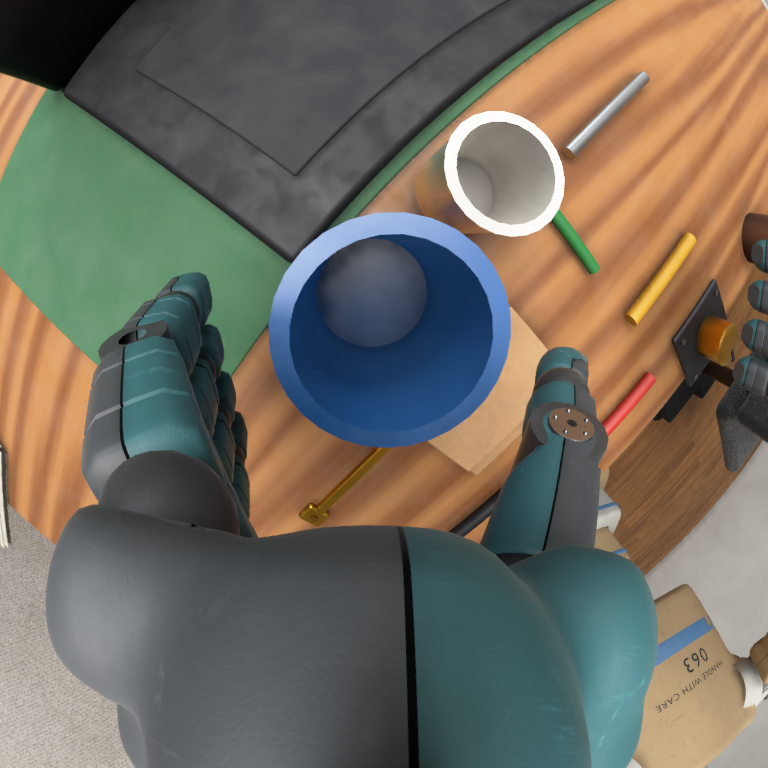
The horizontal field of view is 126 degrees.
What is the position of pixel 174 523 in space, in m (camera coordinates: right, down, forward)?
(-0.029, 0.019, 0.039)

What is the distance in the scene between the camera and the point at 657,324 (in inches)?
11.36

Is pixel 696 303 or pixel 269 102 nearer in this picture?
pixel 269 102

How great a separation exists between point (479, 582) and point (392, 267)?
23.3cm

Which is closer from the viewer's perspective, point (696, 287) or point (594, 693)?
point (594, 693)

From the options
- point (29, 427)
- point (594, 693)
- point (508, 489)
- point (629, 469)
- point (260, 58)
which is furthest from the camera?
point (629, 469)

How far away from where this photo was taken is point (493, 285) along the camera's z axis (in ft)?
0.415

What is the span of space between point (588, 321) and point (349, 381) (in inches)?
9.19

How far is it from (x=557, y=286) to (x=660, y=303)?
0.144 metres

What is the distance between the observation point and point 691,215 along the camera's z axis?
9.53 inches

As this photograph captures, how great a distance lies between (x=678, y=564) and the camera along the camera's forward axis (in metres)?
1.814

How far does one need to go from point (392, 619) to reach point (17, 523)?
2.136m

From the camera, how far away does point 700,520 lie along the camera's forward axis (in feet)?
6.091

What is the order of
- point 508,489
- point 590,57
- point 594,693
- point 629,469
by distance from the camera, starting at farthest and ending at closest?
1. point 629,469
2. point 590,57
3. point 508,489
4. point 594,693

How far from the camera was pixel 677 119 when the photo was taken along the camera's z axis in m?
0.198

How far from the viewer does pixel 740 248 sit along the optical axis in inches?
10.21

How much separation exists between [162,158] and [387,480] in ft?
1.101

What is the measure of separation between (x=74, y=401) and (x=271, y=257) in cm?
25.9

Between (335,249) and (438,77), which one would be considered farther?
(438,77)

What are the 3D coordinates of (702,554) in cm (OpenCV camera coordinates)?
(250.0, 133.8, 168.1)

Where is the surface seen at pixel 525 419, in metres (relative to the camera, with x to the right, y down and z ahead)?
(0.059, 0.015, 0.136)

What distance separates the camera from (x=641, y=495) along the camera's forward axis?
152.2 cm

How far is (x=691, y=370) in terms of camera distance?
30.9 cm
